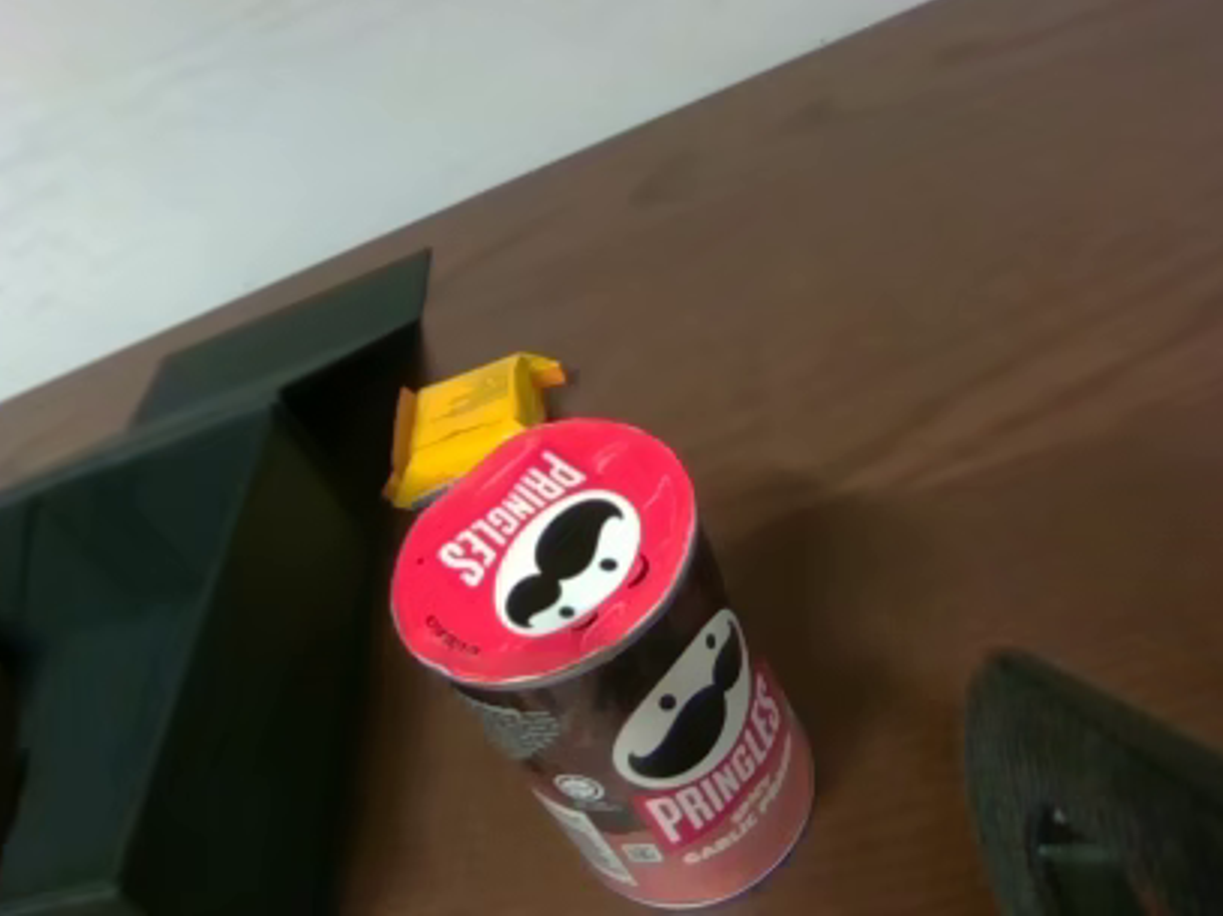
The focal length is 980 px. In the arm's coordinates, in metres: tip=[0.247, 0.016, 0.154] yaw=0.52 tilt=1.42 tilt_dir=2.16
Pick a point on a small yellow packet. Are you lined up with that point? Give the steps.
Small yellow packet: at (461, 415)
Spot straight below the gripper: below the image
Offset right in the image: about -0.078 m
Offset up in the image: about 0.261 m
Image right, in the arm's axes = (cos(yaw), sin(yaw)) = (cos(0.52), sin(0.52)) = (0.868, 0.497)
Image up, in the arm's axes = (-sin(yaw), cos(yaw)) = (-0.497, 0.868)
Move = offset right * image right + offset up * image up = -0.078 * (0.868, 0.497) + 0.261 * (-0.497, 0.868) = (-0.197, 0.188) m
New position = tip + move = (0.247, 0.016) + (-0.197, 0.188) = (0.050, 0.204) m
Length of the move = sqrt((-0.197)^2 + 0.188^2) = 0.272 m
Lined up (within 0.02 m)? 0.272 >= 0.02, so no
